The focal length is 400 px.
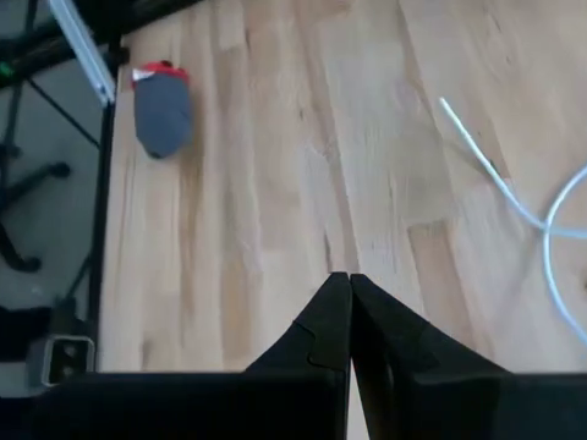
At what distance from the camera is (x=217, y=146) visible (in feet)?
1.395

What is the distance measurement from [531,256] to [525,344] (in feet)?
0.206

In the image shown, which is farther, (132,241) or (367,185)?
(132,241)

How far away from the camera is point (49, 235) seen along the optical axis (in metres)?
1.555

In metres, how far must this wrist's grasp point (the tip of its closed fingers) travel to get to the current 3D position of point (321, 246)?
0.236

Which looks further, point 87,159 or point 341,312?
point 87,159

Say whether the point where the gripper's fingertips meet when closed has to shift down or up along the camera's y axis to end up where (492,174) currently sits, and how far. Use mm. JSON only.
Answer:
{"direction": "up", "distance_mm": 55}

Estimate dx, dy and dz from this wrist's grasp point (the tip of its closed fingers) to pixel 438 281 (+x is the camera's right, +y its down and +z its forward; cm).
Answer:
(9.6, 2.9, 18.9)

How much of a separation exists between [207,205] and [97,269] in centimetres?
14.5

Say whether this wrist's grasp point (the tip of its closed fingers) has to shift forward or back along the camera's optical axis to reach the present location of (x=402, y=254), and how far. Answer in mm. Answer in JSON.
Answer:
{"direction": "forward", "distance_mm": 206}

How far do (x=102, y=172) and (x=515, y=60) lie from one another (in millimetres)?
452

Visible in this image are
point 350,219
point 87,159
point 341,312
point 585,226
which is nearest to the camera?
point 341,312

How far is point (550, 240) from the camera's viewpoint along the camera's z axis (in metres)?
0.277

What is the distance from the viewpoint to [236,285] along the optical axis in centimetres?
36.3

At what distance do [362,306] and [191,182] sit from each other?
1.201ft

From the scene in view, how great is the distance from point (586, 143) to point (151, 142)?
382 mm

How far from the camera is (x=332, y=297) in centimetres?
8.6

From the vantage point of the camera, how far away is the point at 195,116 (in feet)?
1.483

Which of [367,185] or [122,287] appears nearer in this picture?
[367,185]

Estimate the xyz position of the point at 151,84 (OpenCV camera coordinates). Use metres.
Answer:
(-0.146, -0.139, 0.413)

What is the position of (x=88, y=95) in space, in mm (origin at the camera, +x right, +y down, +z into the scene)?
(-288, -175, 567)

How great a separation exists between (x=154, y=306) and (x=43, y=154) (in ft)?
5.495

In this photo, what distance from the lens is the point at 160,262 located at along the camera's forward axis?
40.5 cm

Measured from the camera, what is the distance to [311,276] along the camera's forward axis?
0.338 m

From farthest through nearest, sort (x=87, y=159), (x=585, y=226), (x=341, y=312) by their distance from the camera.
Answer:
1. (x=87, y=159)
2. (x=585, y=226)
3. (x=341, y=312)

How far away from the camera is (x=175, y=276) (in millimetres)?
392

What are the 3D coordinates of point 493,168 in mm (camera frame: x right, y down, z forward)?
(160, -42, 308)
